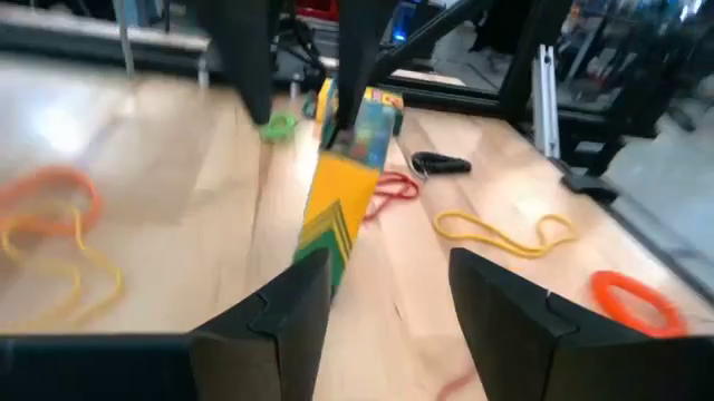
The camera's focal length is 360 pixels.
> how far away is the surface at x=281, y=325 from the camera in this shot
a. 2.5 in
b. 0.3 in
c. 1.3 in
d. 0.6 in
a
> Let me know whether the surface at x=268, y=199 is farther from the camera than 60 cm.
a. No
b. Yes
a
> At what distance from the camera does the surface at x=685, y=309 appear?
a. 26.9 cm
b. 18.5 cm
a
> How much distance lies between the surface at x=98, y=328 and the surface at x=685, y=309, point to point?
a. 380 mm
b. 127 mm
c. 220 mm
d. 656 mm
a
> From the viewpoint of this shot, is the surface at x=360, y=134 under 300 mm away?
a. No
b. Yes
b
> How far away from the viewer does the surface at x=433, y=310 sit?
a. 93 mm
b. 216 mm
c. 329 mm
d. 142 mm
b
